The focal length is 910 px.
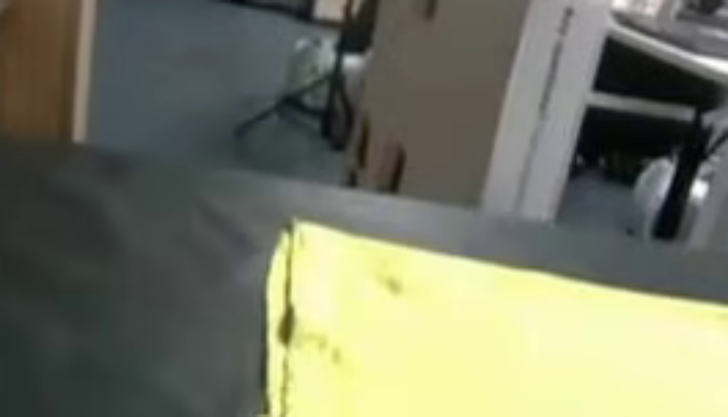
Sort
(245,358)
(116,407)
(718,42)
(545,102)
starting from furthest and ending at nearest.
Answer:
(718,42), (545,102), (245,358), (116,407)

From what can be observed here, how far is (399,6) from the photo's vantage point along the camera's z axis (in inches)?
64.87

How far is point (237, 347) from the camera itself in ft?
1.195

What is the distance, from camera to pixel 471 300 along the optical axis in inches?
17.40

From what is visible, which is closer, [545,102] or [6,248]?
[6,248]

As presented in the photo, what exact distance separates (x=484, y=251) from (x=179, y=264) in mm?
182

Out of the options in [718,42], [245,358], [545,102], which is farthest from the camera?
[718,42]

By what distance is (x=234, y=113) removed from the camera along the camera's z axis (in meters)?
3.574

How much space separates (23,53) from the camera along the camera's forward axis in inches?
41.08

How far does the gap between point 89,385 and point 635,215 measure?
2.893m

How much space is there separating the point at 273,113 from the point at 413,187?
218.3 centimetres

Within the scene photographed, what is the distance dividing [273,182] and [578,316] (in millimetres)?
196

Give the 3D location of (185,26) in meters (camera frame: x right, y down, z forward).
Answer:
(-0.991, -1.005, 4.923)

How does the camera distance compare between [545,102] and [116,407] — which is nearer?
[116,407]

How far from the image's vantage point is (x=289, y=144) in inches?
132.80

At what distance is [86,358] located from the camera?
0.330m

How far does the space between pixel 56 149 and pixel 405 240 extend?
0.215 metres

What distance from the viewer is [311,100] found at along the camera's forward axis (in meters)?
3.818

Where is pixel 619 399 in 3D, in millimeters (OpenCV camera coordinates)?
(104, 79, 388)

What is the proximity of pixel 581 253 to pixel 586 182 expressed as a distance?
323.4 centimetres

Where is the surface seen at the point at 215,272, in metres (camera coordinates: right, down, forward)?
(-0.071, 0.030, 0.421)

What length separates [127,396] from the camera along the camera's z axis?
0.314 metres

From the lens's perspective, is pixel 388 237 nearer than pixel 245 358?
No
